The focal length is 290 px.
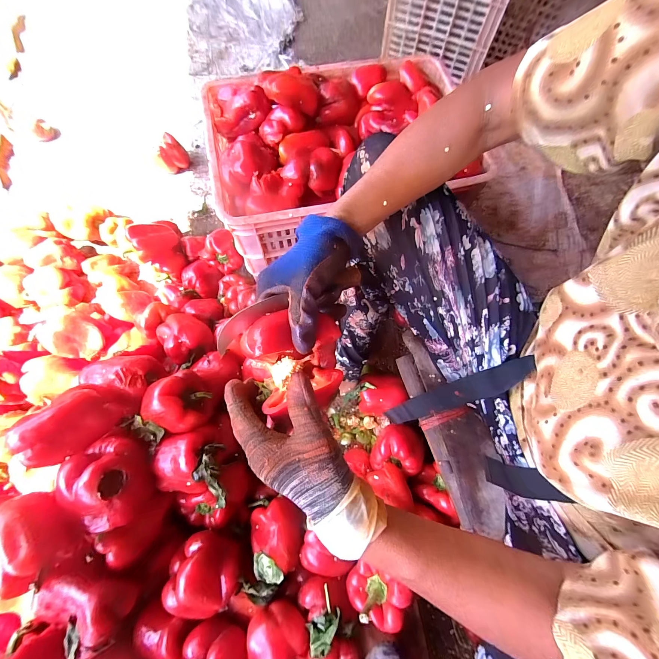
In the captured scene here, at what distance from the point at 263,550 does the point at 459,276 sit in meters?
0.50

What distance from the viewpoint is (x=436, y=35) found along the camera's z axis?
2.501ft

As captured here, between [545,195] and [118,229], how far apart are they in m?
1.18

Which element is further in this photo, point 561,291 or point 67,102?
point 67,102

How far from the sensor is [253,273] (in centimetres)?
64.8

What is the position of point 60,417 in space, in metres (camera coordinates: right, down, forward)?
(-0.361, 0.119, 0.384)

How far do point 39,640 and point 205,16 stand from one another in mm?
1768

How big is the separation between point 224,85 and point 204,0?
1062 mm

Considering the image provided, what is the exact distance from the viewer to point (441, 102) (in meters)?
0.29

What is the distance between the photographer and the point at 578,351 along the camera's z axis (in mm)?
246

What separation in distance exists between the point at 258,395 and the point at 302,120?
1.675 ft

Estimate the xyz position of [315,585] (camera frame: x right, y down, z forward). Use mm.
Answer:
(-22, 384, 429)

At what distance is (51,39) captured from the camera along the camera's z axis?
1056mm

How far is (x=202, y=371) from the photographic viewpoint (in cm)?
50.5

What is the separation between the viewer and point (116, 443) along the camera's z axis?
406 millimetres

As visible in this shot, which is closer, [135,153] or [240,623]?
[240,623]

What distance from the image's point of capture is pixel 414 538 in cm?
22.4

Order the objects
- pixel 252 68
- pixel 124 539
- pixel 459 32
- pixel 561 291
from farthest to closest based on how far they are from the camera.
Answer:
pixel 252 68 > pixel 459 32 > pixel 124 539 > pixel 561 291

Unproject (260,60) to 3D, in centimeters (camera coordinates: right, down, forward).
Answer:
(-25.5, -99.2, 105.1)

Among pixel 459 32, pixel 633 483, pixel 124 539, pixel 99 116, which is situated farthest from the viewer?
pixel 99 116

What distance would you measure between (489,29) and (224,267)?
0.86 meters

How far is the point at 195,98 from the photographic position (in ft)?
3.19

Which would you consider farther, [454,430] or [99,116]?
[99,116]
